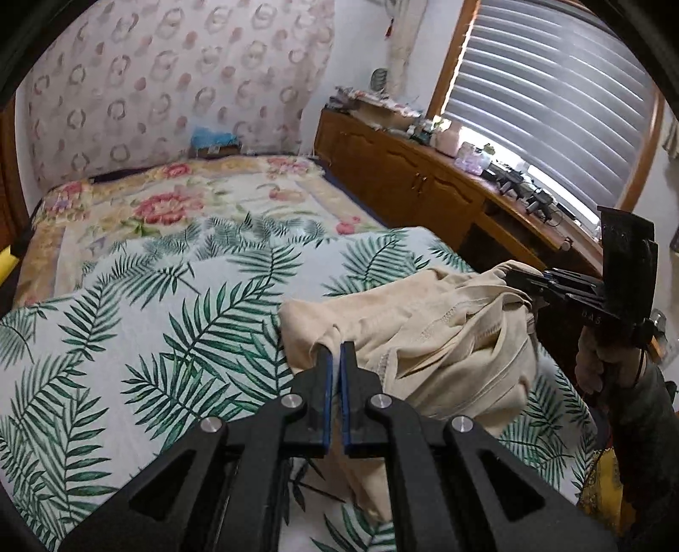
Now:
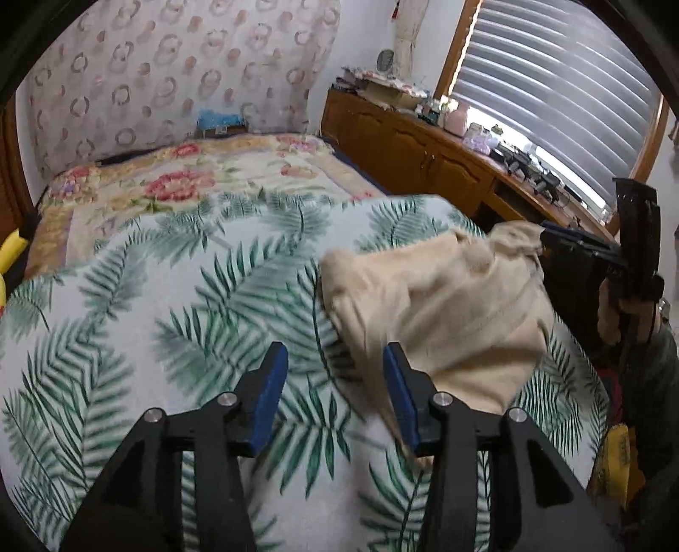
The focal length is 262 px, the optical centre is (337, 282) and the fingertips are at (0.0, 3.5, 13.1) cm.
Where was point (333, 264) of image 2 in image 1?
[294, 316]
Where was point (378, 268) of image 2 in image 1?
[347, 314]
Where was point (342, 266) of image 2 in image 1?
[303, 317]
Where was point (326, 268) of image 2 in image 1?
[286, 320]
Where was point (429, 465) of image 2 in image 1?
[385, 518]
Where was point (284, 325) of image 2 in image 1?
[246, 377]
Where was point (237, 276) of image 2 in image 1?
[203, 323]
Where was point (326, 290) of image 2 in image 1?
[288, 342]
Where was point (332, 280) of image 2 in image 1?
[293, 332]
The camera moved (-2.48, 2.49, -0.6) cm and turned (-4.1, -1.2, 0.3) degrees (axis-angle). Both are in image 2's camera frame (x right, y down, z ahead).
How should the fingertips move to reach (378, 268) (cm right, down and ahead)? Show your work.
In image 1: (347, 314)
Lens distortion: small
Corrected for the turn = (347, 314) rotated by (4.1, 1.2, -0.3) degrees = (353, 295)
Disparity in y = 295 - 268 = 27 px
Pixels from centre = 295 - 282 = 13 px
Depth = (focal length * move down - pixels from centre * move ahead) / disparity = (262 * 2.49 - 13 * (-0.6)) / 27 = (652.38 - (-7.8)) / 27 = 660.18 / 27 = 24.5 cm
Right of the camera = (x - centre x) * depth / focal length = (378 - 337) * 24.5 / 262 = 3.8 cm
Down from the camera = (y - centre y) * depth / focal length = (268 - 282) * 24.5 / 262 = -1.3 cm
From the fingertips = (right, down, depth) - fingertips = (3.8, -1.3, 24.5) - (0.0, 3.5, 13.1) = (3.8, -4.8, 11.4) cm
Between the fingers? no
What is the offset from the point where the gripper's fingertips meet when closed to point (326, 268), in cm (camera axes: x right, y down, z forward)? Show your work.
In image 1: (286, 320)
Lens distortion: small
Corrected for the turn = (286, 320) rotated by (4.1, 1.2, -0.3) degrees = (292, 301)
Disparity in x = 292 - 326 = -34 px
Pixels from centre = 292 - 337 = -45 px
Depth = (focal length * move right - pixels from centre * move ahead) / disparity = (262 * (-2.48) - (-45) * (-0.6)) / (-34) = (-649.76 - 27) / (-34) = -676.76 / (-34) = 19.9 cm
Right of the camera = (x - centre x) * depth / focal length = (326 - 337) * 19.9 / 262 = -0.8 cm
Down from the camera = (y - centre y) * depth / focal length = (268 - 282) * 19.9 / 262 = -1.1 cm
From the fingertips = (right, down, depth) - fingertips = (-0.8, -1.1, 19.9) - (0.0, 3.5, 13.1) = (-0.8, -4.6, 6.8) cm
Between the fingers? no
